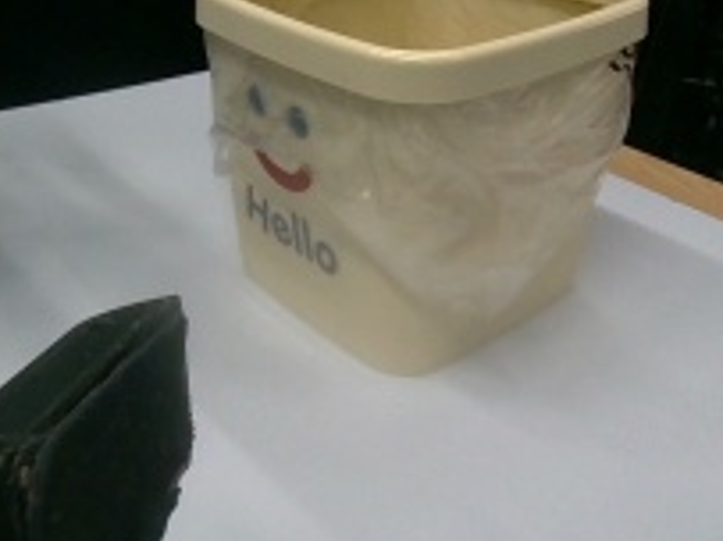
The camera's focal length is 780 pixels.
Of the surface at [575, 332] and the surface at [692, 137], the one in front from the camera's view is the surface at [575, 332].
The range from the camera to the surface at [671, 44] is 1827 mm.
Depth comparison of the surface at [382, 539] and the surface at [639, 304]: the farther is the surface at [639, 304].
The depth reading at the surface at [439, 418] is 329 mm.
